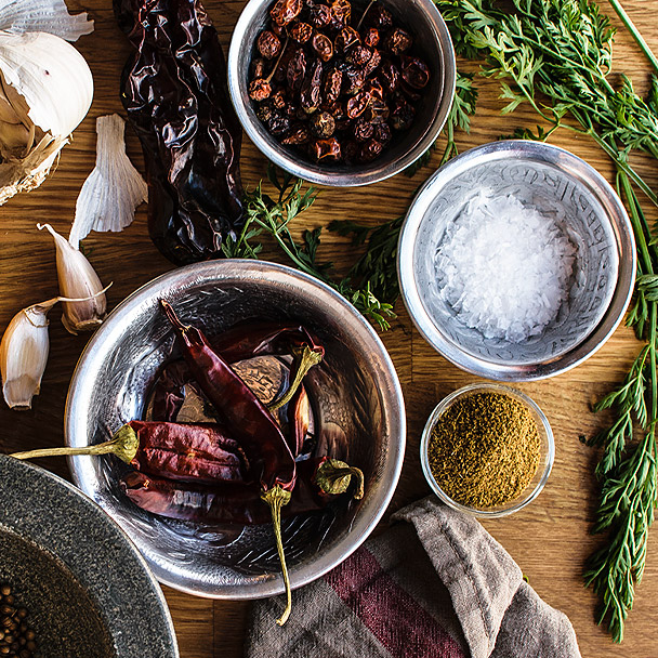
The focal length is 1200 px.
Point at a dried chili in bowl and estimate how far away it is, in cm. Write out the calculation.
Pixel: (246, 429)
Edges: (162, 299), (289, 614)
Span in pixels = √((289 - 162)² + (614 - 299)²) = 340 px
Real span ≈ 13.3 cm
Distance from the camera = focal length · real span / span in pixels = 1200 · 13.3 / 340 = 46.9 cm
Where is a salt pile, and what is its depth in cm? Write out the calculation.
Pixel: (505, 266)
Edges: (476, 193), (533, 334)
Span in pixels = √((533 - 476)² + (334 - 193)²) = 152 px
Real span ≈ 6.3 cm
Distance from the camera = focal length · real span / span in pixels = 1200 · 6.3 / 152 = 49.7 cm
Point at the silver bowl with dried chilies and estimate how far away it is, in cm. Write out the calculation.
Pixel: (270, 363)
Edges: (137, 290), (340, 561)
Span in pixels = √((340 - 137)² + (561 - 290)²) = 339 px
Real span ≈ 13.3 cm
Distance from the camera = focal length · real span / span in pixels = 1200 · 13.3 / 339 = 47.1 cm
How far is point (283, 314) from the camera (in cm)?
47.5
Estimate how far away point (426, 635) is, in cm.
48.9
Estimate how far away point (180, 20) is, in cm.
46.5
